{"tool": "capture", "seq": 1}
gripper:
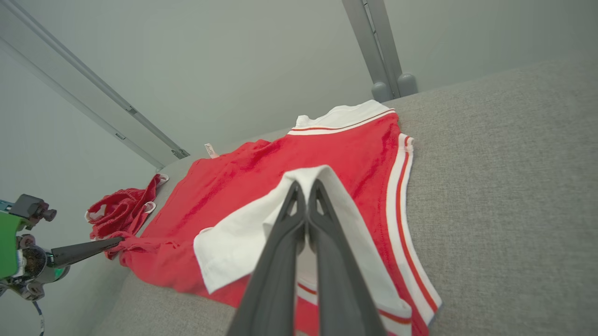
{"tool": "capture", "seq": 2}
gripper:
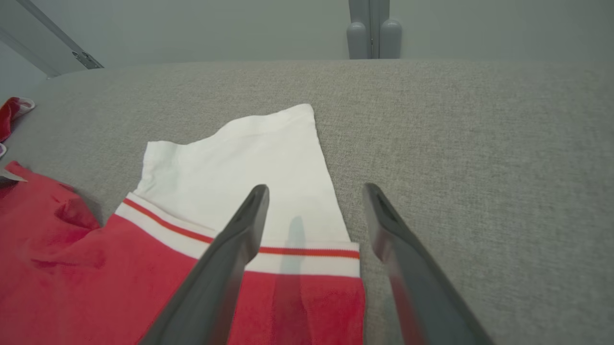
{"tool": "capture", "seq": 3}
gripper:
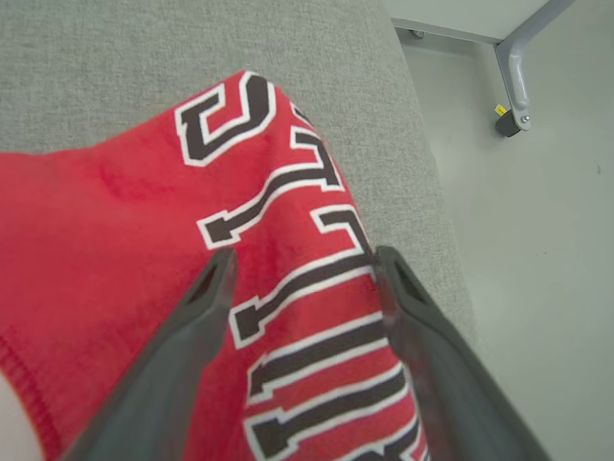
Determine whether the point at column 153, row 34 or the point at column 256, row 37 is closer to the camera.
The point at column 153, row 34
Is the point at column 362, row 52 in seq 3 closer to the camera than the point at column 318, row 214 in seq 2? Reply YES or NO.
NO
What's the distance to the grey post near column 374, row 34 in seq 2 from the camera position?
45.0 cm
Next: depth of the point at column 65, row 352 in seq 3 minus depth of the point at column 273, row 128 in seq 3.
-2.9 cm
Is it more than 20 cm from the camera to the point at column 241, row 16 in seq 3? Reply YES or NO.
NO
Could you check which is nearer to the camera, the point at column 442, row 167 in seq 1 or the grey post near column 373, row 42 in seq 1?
The point at column 442, row 167 in seq 1
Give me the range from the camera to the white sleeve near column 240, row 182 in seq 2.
15.9 cm
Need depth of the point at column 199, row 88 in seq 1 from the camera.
77.2 cm
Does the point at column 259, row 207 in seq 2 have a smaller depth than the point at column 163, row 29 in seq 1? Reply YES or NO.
YES
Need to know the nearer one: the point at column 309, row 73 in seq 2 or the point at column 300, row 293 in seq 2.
The point at column 300, row 293 in seq 2
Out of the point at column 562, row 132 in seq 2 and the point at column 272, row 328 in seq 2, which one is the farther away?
The point at column 562, row 132 in seq 2
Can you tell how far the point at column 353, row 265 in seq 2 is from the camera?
11.6 cm
